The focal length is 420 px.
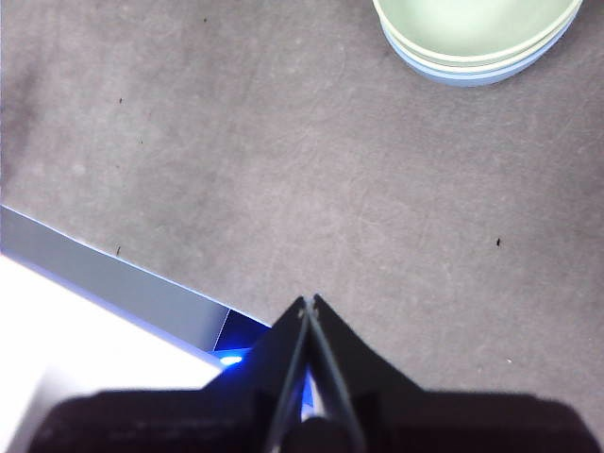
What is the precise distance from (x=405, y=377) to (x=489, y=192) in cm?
27.7

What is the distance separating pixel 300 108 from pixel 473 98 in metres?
0.146

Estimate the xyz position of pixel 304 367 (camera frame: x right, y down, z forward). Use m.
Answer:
(-0.001, 0.038, 0.115)

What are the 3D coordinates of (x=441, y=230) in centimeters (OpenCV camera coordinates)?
(10.4, 0.5, 33.7)

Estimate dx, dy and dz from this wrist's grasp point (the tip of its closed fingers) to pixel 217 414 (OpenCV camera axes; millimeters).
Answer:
(-12, -2, -80)

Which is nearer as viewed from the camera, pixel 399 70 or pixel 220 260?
pixel 399 70

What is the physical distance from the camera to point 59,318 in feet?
1.411

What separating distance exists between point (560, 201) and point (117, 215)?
0.397m

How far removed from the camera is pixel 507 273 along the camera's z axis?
318 mm

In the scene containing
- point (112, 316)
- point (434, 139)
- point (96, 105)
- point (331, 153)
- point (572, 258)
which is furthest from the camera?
point (96, 105)

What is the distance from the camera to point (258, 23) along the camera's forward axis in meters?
0.411

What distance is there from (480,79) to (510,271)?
0.141 meters

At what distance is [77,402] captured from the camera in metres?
0.056

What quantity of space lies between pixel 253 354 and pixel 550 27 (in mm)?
280

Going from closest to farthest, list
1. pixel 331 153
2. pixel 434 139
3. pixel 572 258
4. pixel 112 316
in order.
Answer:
pixel 572 258, pixel 434 139, pixel 331 153, pixel 112 316

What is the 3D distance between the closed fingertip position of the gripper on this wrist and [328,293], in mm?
227

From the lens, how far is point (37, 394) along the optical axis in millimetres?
422

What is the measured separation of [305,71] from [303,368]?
12.99 inches

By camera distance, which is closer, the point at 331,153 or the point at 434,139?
the point at 434,139

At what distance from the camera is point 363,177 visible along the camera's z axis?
361 millimetres

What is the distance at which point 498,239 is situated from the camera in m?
0.323

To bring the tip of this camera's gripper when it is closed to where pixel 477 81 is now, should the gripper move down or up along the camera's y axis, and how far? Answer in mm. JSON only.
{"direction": "up", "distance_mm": 131}

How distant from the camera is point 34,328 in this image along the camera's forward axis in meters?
0.430

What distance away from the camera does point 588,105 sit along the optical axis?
315mm

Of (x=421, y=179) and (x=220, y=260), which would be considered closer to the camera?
(x=421, y=179)

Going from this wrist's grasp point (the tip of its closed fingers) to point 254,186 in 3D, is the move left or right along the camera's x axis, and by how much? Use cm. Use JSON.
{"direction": "left", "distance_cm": 5.1}

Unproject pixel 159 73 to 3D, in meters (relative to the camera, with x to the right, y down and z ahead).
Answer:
(-0.154, -0.156, 0.439)
